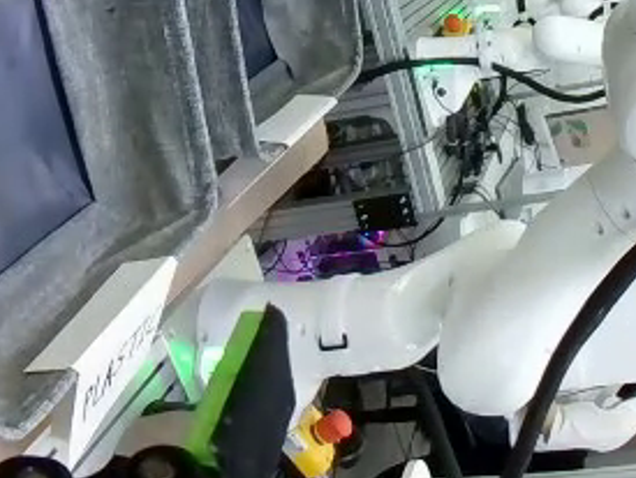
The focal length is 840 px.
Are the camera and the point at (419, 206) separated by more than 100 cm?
Yes.
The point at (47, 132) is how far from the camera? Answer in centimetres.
That's 56.5 cm.
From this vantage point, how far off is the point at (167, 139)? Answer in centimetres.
Estimated at 59.6 cm.
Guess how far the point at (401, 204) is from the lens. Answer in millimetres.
I'd say 2139 mm.
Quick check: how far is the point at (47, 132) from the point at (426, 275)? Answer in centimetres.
Looks like 47.6 cm.
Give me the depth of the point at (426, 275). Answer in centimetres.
Somewhere near 91.1 cm.
